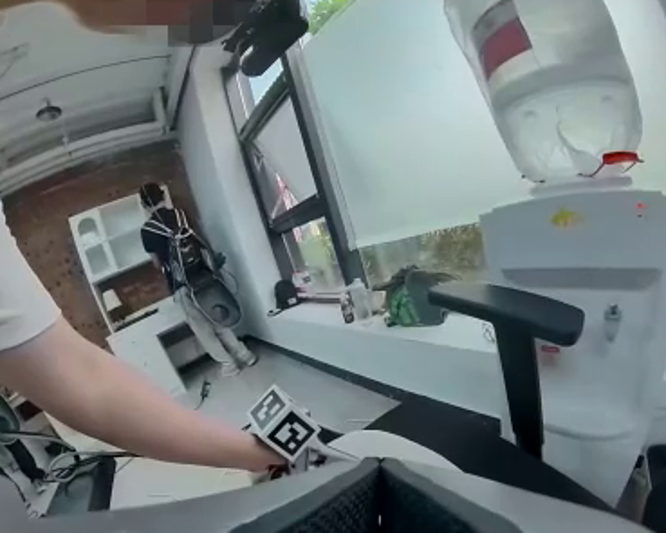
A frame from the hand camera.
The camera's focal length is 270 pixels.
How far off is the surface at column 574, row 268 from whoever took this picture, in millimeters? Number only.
300
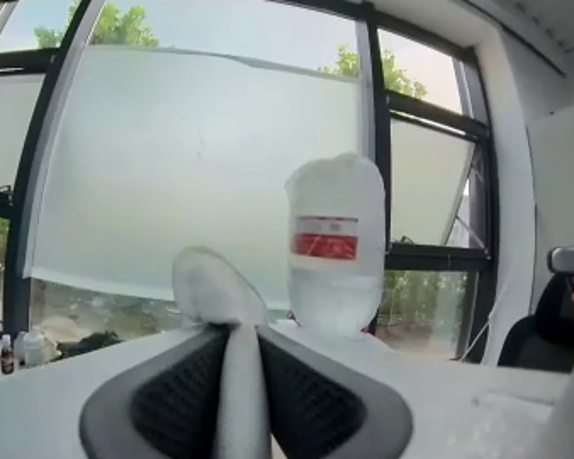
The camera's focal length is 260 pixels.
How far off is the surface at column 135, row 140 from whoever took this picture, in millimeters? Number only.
1045
